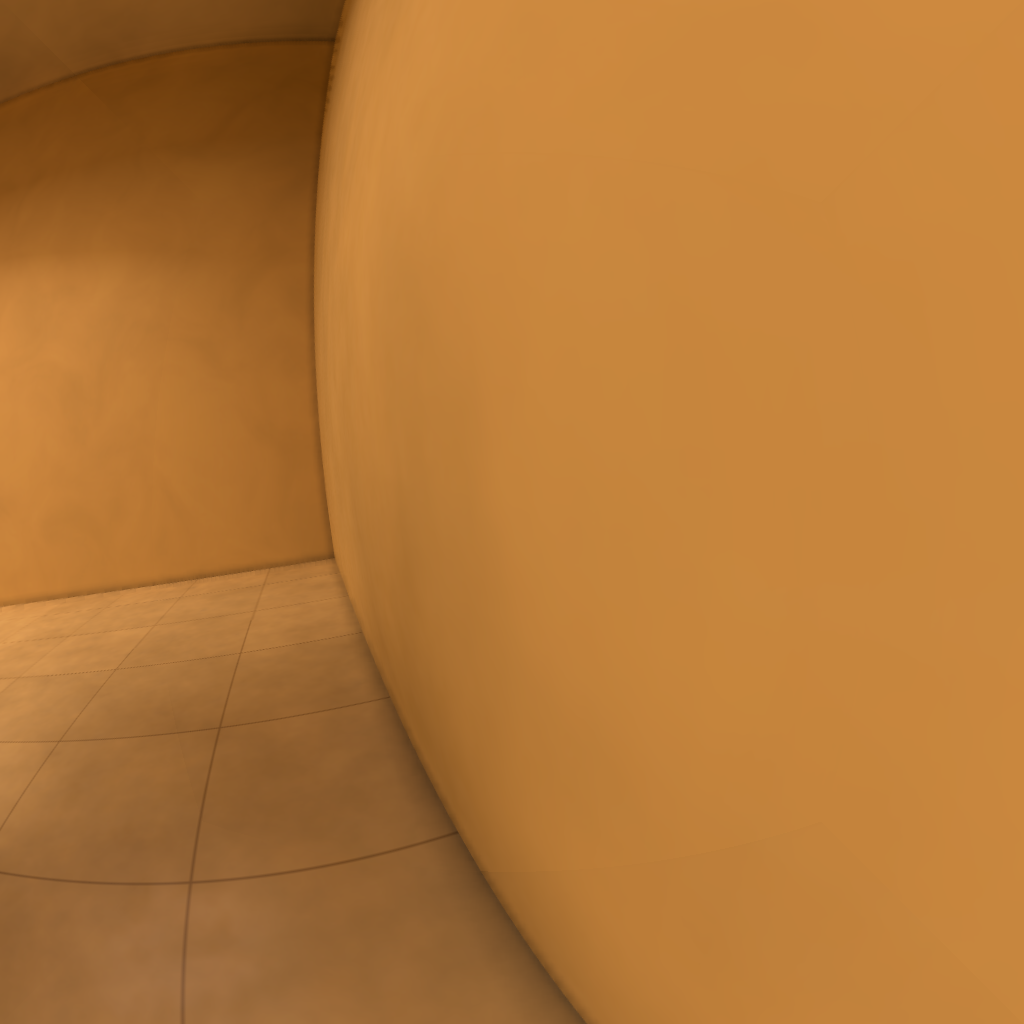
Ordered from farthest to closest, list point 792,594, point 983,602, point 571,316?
point 571,316, point 792,594, point 983,602

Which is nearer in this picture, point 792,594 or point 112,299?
point 792,594

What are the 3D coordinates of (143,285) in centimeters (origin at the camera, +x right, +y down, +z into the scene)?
(-162.8, -100.1, 138.3)

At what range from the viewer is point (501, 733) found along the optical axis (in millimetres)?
214

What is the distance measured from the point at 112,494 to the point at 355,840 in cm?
191.0

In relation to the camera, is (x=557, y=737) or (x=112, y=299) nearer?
(x=557, y=737)

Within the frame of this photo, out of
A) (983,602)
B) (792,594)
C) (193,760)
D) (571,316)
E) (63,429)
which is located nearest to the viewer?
(983,602)

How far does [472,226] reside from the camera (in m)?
0.16

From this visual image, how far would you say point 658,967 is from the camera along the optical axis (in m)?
0.10

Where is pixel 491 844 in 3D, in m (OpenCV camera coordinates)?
(-0.015, 0.248, 0.279)

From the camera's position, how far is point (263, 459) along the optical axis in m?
1.73

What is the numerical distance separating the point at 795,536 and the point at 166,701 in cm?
96.6

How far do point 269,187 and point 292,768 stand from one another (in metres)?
2.32

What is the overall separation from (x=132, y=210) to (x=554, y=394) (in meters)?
2.53

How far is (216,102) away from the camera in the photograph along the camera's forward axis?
4.357ft

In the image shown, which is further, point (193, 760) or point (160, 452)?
point (160, 452)

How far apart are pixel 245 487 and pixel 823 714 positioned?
2025mm

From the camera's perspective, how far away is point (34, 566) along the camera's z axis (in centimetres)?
124.4

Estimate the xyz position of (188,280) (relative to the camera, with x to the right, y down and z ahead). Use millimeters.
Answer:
(-1422, -1018, 1480)

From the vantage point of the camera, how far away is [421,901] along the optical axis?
11.84 inches

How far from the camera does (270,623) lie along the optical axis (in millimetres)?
1081

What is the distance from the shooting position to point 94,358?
4.340ft

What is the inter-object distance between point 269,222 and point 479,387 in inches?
86.84
